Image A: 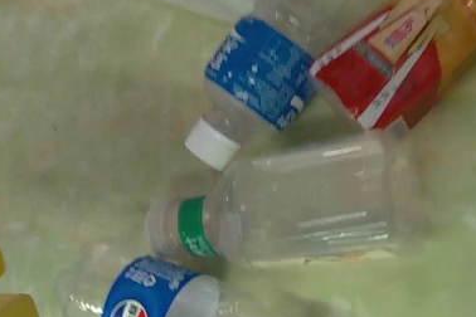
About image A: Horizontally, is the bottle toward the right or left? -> right
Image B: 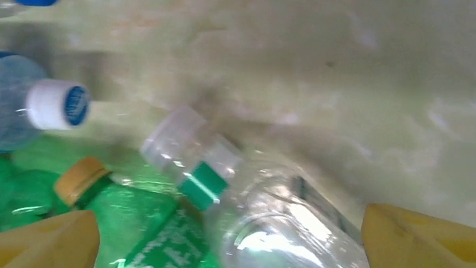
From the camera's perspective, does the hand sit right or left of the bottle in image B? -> right
